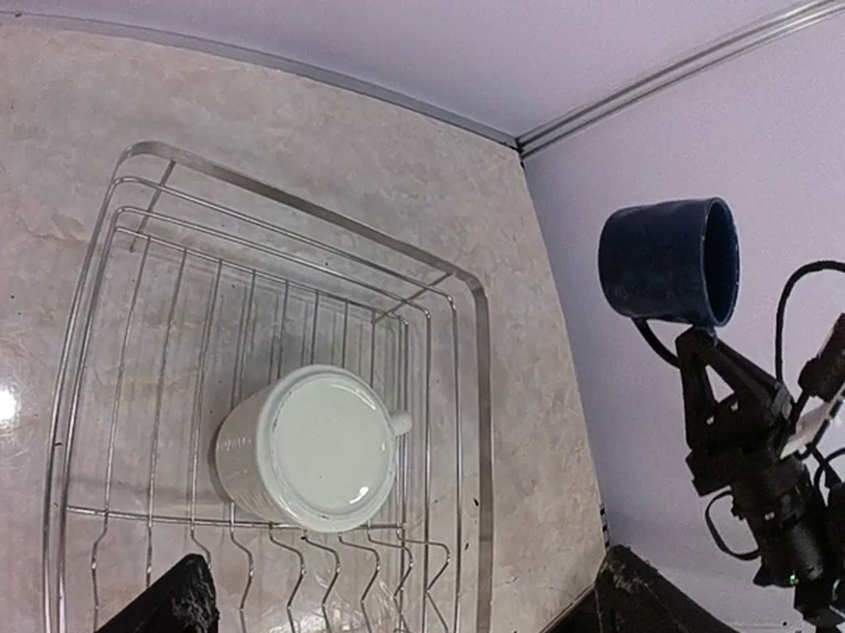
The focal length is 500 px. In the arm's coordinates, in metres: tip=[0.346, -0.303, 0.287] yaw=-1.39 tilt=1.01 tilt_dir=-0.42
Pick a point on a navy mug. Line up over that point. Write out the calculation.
Navy mug: pixel (669, 255)
Spot straight below the gripper: (132, 512)
Offset right in the image ≈ 0.233 m
Offset up in the image ≈ 0.156 m
Image right, in the arm's axes = (cos(yaw), sin(yaw)) = (cos(-1.39), sin(-1.39)) = (0.180, -0.984)
Image up, in the arm's axes = (-sin(yaw), cos(yaw)) = (0.984, 0.180)
Move = offset right · image right + offset up · image up = 0.233 · (0.180, -0.984) + 0.156 · (0.984, 0.180) = (0.195, -0.201) m
Goal = tip + move = (0.346, -0.303) + (0.195, -0.201) = (0.541, -0.504) m
Length of the move = √(0.195² + (-0.201)²) = 0.280 m
Lined up before the move (within 0.02 m)? 0.280 ≥ 0.02, so no
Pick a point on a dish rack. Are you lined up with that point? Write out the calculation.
Dish rack: pixel (221, 282)
Spot straight below the gripper: (132, 512)
Offset right in the image ≈ 0.054 m
Offset up in the image ≈ 0.182 m
Image right, in the arm's axes = (cos(yaw), sin(yaw)) = (cos(-1.39), sin(-1.39)) = (0.180, -0.984)
Image up, in the arm's axes = (-sin(yaw), cos(yaw)) = (0.984, 0.180)
Move = offset right · image right + offset up · image up = 0.054 · (0.180, -0.984) + 0.182 · (0.984, 0.180) = (0.189, -0.020) m
Goal = tip + move = (0.346, -0.303) + (0.189, -0.020) = (0.535, -0.323) m
Length of the move = √(0.189² + (-0.020)²) = 0.190 m
Lined up (within 0.02 m)? 0.190 ≥ 0.02, so no
